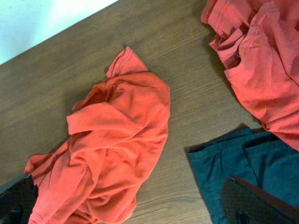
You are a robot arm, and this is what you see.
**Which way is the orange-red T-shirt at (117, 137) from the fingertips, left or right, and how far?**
Measured left/right from the fingertips, the orange-red T-shirt at (117, 137) sits 2.0 centimetres to the left.

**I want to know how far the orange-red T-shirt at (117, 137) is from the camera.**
The camera depth at the orange-red T-shirt at (117, 137) is 33.6 centimetres.

